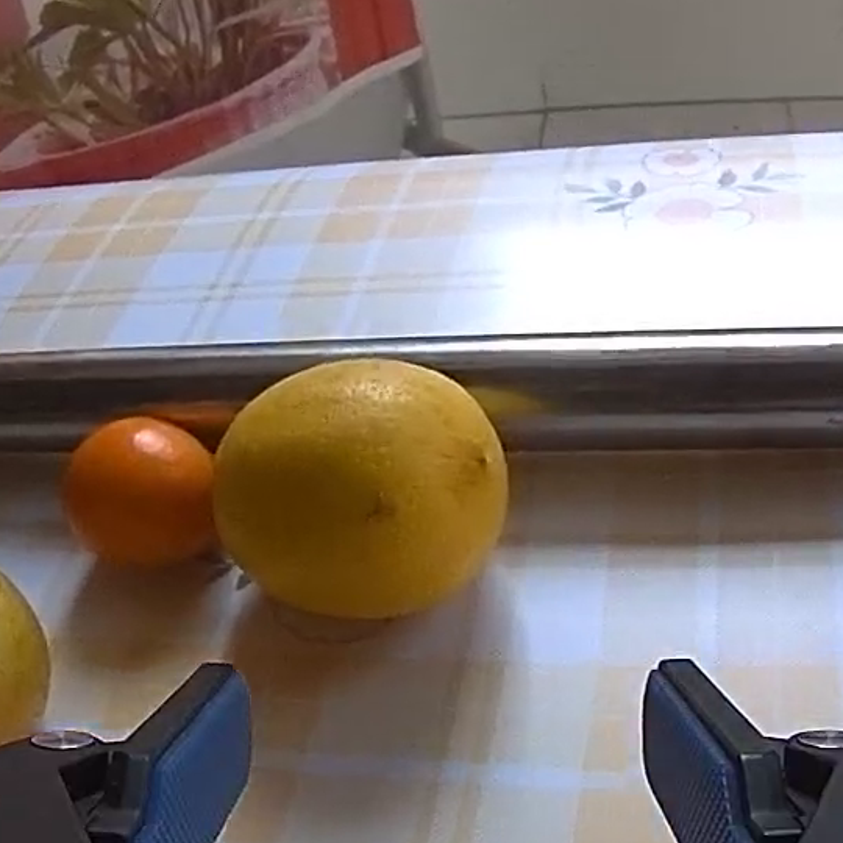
### Is the yellow-green fruit seen at (358,480)'s pixel column index in the image lower than the small orange seen at (141,480)'s?
no

### If the arm carries something sideways from the small orange seen at (141,480) to the yellow-green fruit seen at (358,480), which direction does it move across the picture, right or left?
right

